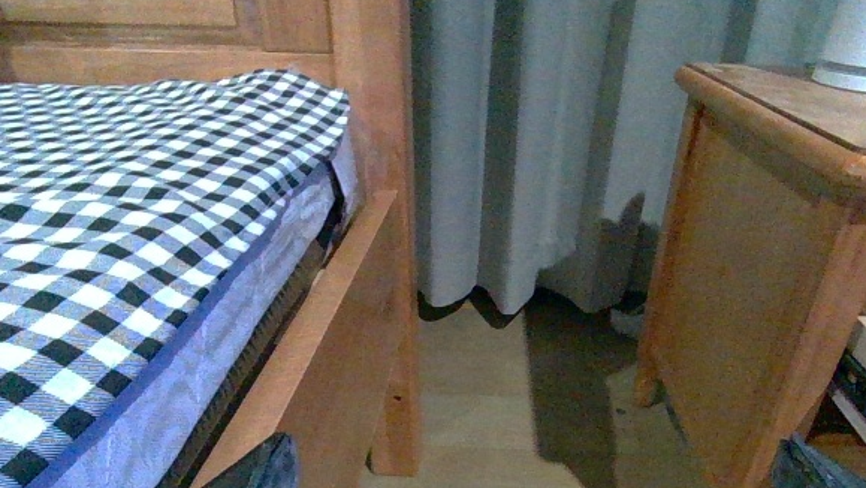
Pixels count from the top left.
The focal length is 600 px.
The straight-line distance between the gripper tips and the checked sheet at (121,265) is 206 millimetres.
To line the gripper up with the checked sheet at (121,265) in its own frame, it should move 150 millimetres left and 25 millimetres down.
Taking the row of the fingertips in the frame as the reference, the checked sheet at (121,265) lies above it.
